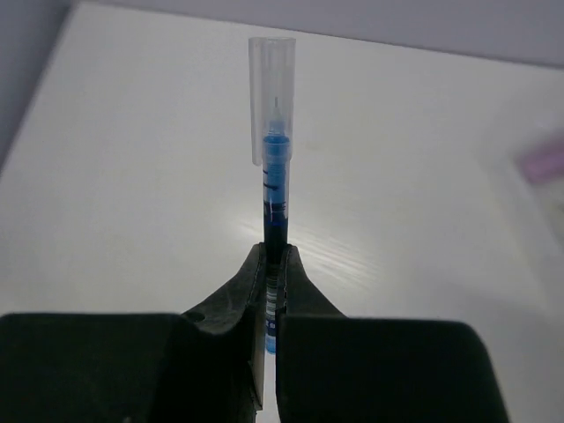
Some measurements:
Q: How far away does point (438, 302) sit from the point where this was shot?
A: Around 348 millimeters.
Q: Point (210, 116): less than 230 millimeters from camera? Yes or no?
A: No.
Q: Hey, which is nearer the camera, point (498, 118) or point (39, 57)?
A: Point (498, 118).
Q: Please determine whether point (538, 64) is closer to the camera than point (39, 256). Yes or no?
A: Yes.
